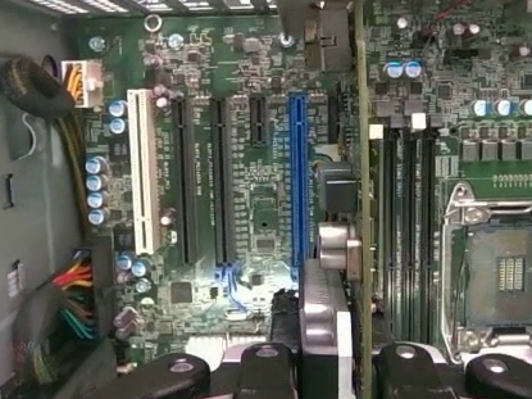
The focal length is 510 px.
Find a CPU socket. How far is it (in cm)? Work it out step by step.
Pixel: (510, 252)
Endpoints: (511, 201), (513, 345)
Apparent size = √((513 - 511)² + (345 - 201)²) = 144 px
Actual size ≈ 7.9 cm
Distance from the camera = focal length · actual size / apparent size = 510 · 7.9 / 144 = 28.0 cm
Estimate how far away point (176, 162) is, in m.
0.27
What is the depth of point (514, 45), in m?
0.26
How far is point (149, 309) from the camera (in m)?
0.28
